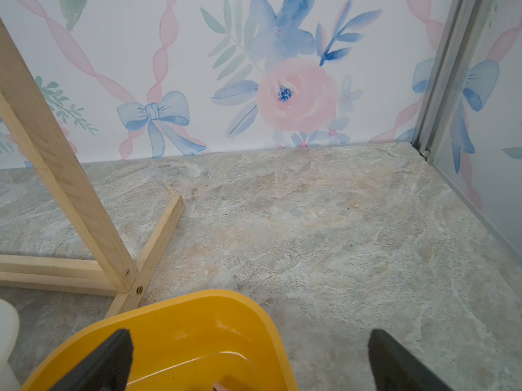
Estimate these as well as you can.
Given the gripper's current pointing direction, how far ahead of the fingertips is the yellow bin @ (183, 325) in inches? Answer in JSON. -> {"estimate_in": 2.7}
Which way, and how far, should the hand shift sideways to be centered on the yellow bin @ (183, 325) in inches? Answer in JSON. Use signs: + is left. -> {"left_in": 2.2}
